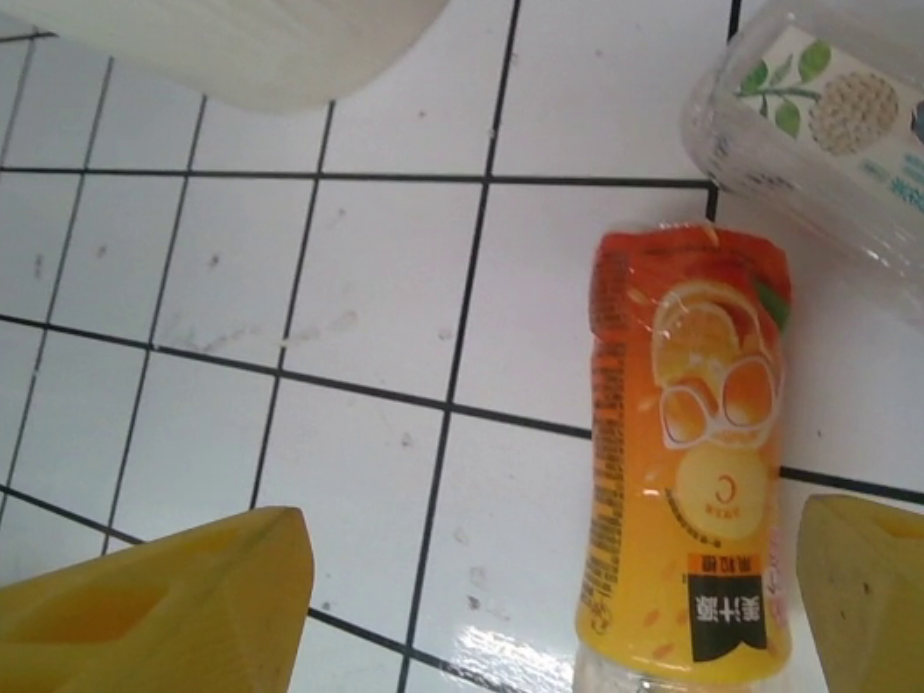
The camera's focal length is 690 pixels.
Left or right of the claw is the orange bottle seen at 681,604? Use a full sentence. Aligning the TCP with the orange bottle seen at 681,604 requires a shift to the right.
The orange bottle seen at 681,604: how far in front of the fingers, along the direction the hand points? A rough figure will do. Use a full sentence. Looking down the gripper's axis, the fingertips are behind the orange bottle seen at 681,604 by 0.06 m.
